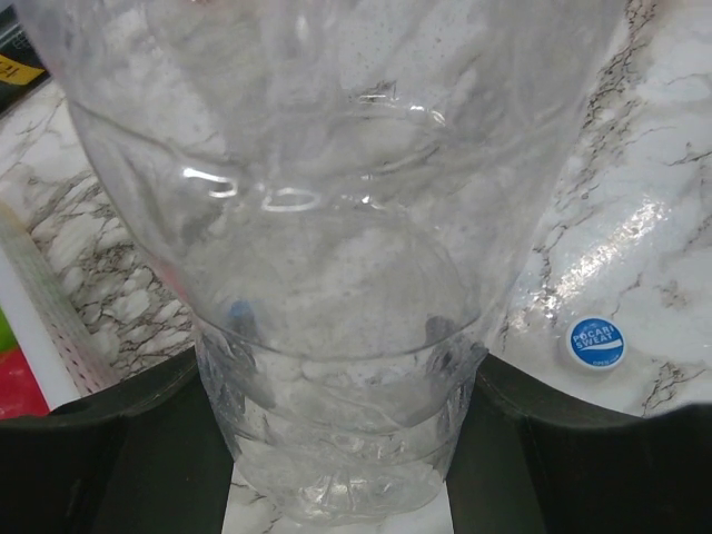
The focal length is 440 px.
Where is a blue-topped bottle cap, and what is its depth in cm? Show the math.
Pixel: (594, 339)
Endpoints: (589, 368), (601, 318)
Span in the image = sqrt((601 - 589)^2 + (368 - 318)^2) = 51 px
True span: about 2.6 cm
Distance = focal length * true span / span in the image = 440 * 2.6 / 51 = 22.4 cm
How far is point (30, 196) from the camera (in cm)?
39.6
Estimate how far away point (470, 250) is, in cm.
27.2
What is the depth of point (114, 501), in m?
0.066
